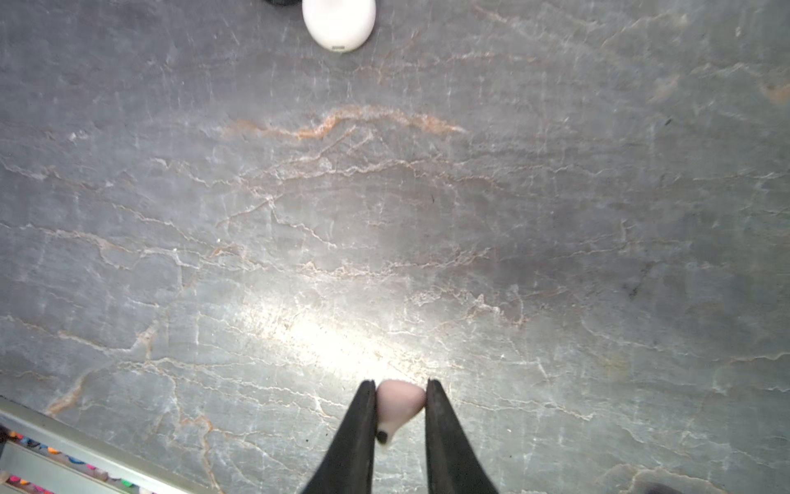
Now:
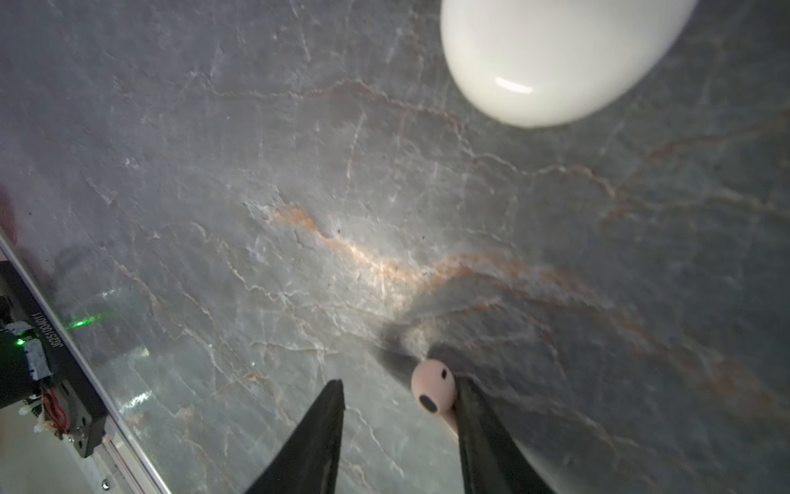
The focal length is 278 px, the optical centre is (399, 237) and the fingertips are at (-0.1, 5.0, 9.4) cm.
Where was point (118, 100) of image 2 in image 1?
[64, 92]
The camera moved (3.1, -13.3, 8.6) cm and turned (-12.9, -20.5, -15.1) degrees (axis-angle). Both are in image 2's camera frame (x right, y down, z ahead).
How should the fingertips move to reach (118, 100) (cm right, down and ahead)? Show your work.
Match in image 1: (64, 92)
Lens distortion: small
Without the rotation = (64, 92) rotated by (12.9, 20.5, 15.1) degrees = (253, -7)
Parallax in x = 253 - 118 = 135 px
Pixels from centre = 253 - 399 = -146 px
Depth = (focal length · move right - pixels from centre · move ahead) / parallax = (278 · 3.1 - (-146) · 8.6) / 135 = (861.8 - (-1255.6)) / 135 = 2117.4 / 135 = 15.7 cm
Right of the camera ≈ -16.0 cm
Down from the camera ≈ -7.2 cm
Offset = (right, down, depth) - fingertips = (-16.0, -7.2, 15.7) - (-0.1, 5.0, 9.4) = (-15.9, -12.2, 6.3) cm
Would the fingertips close on that exact spot? no
